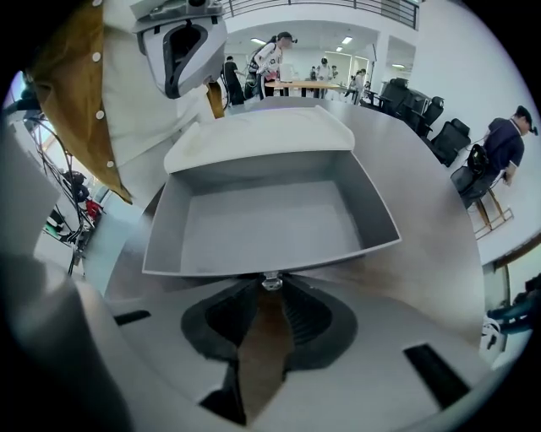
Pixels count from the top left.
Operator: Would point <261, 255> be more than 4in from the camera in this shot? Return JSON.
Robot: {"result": true}
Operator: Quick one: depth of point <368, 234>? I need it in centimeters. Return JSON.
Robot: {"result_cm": 13}
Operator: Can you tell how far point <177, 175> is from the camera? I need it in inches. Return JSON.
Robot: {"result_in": 6}
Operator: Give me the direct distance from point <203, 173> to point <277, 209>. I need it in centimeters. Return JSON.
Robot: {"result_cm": 13}
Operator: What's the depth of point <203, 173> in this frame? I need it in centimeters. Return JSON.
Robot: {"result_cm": 18}
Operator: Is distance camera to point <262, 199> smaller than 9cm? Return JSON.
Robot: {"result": false}
